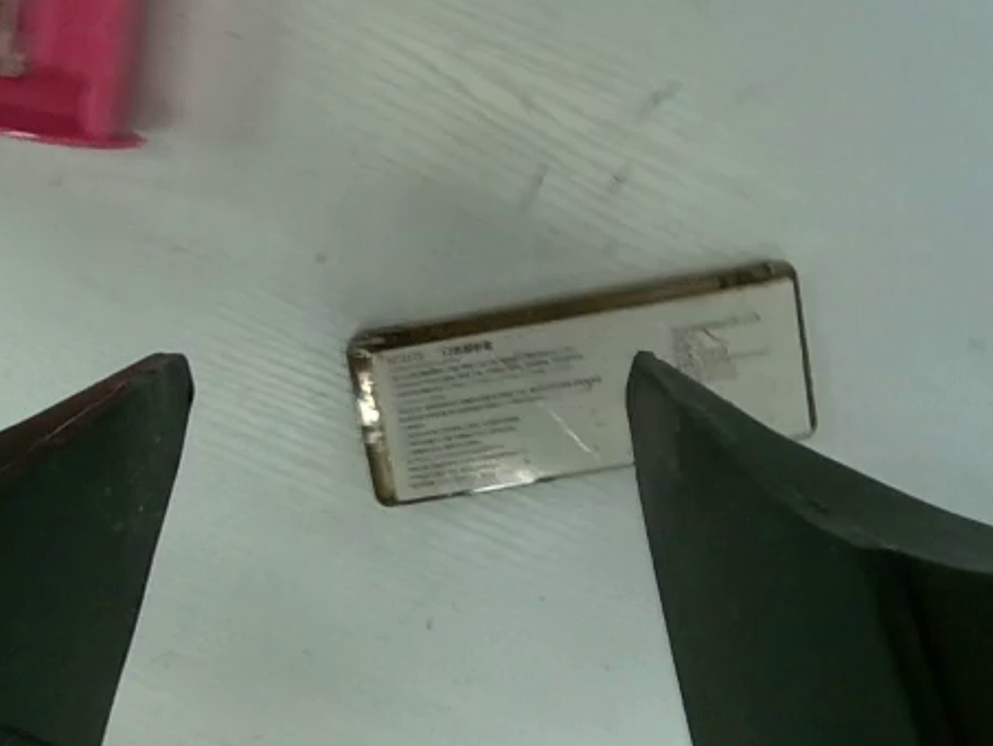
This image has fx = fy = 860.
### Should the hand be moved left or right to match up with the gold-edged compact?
right

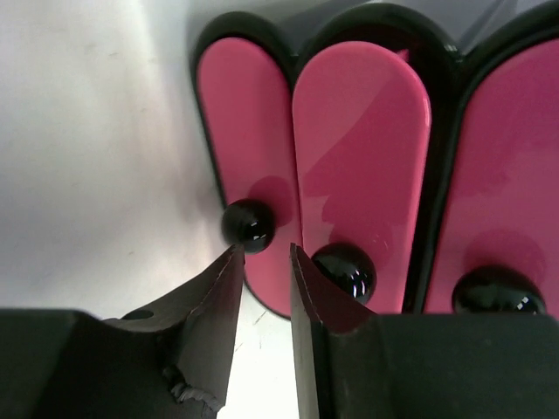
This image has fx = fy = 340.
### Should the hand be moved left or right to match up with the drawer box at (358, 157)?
right

